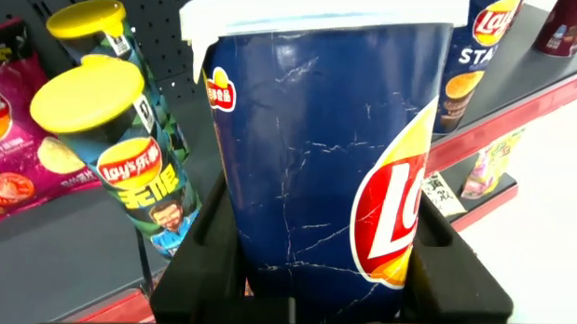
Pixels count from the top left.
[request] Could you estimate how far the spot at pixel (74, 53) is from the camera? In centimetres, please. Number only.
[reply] 30
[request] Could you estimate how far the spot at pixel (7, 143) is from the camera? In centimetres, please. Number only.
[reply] 35
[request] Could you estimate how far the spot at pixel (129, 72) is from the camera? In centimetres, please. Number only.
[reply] 22
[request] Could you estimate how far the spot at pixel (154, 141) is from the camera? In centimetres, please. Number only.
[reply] 23
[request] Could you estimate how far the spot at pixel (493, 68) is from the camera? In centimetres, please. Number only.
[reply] 53
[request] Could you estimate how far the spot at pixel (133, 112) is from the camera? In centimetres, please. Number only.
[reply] 21
